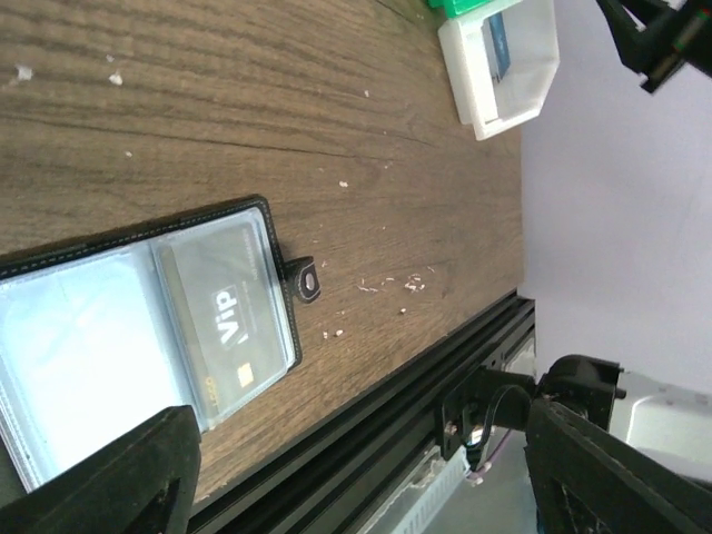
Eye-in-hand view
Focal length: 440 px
If the camera were level and pointing due south, would the card holder at pixel (x=101, y=335) be toward the east or west?
Answer: East
Would turning the camera right swing it away from or toward the card holder at pixel (x=101, y=335)?
Answer: Away from
